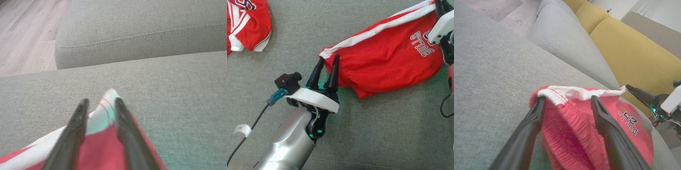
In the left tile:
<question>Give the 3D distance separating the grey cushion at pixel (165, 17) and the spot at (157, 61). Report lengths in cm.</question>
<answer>15.5 centimeters</answer>
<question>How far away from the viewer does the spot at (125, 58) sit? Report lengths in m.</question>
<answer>0.341 meters</answer>
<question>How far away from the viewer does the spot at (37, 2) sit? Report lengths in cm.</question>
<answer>169.7 centimeters</answer>
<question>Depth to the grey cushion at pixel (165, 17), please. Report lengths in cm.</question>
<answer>31.9 centimeters</answer>
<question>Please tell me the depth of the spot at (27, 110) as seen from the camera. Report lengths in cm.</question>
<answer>18.6 centimeters</answer>
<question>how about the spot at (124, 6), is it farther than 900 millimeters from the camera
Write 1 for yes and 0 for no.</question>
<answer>0</answer>
